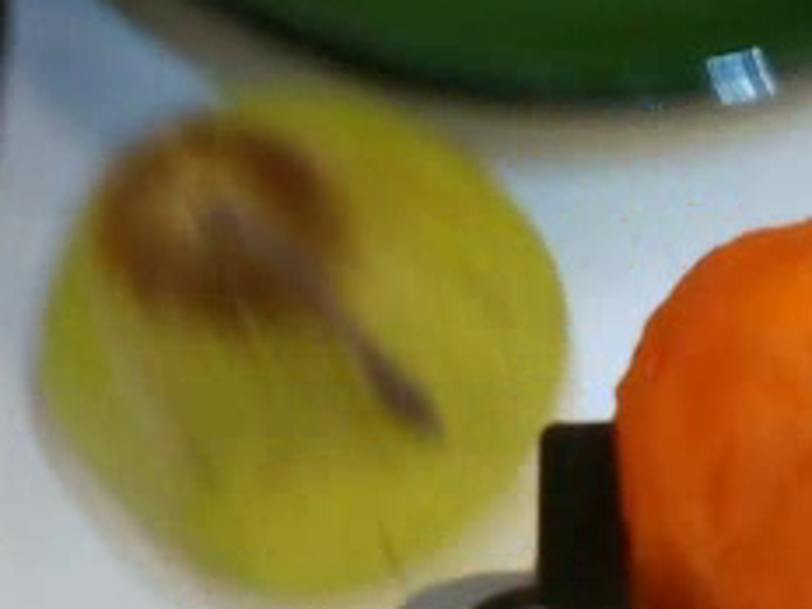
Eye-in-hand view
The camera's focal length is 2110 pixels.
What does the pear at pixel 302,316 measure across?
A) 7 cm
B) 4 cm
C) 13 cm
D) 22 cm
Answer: A
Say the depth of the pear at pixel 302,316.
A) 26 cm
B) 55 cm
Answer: A
